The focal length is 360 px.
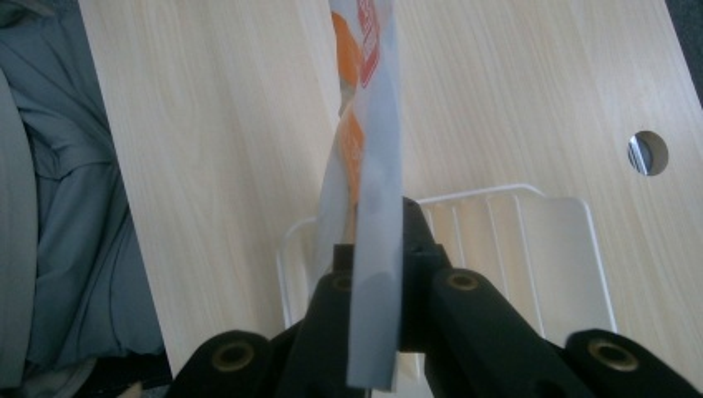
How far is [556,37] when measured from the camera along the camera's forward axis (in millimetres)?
373

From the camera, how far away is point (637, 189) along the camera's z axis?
37.1 cm

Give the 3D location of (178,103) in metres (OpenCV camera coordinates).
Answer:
(-0.156, -0.086, 0.325)

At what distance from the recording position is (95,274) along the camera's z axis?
0.372 m

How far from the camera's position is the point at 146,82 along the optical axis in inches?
12.74

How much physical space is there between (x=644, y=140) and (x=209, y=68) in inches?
17.49

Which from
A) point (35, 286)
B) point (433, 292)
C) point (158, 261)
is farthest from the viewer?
point (35, 286)

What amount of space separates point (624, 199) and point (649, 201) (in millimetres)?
28

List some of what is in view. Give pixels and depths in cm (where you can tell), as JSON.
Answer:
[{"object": "tray", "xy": [547, 249], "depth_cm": 28.9}, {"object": "pouch", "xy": [370, 125]}]

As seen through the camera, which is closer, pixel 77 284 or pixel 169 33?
pixel 169 33

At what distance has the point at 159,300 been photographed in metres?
0.308

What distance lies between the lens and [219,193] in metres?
0.322

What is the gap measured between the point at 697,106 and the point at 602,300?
0.283 metres

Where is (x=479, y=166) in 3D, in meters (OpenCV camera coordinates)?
(0.126, -0.031, 0.352)

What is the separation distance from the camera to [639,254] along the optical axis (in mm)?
365

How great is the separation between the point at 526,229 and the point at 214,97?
0.292m

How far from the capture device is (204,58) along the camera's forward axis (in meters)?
0.331

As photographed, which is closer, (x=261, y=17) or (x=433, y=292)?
(x=433, y=292)
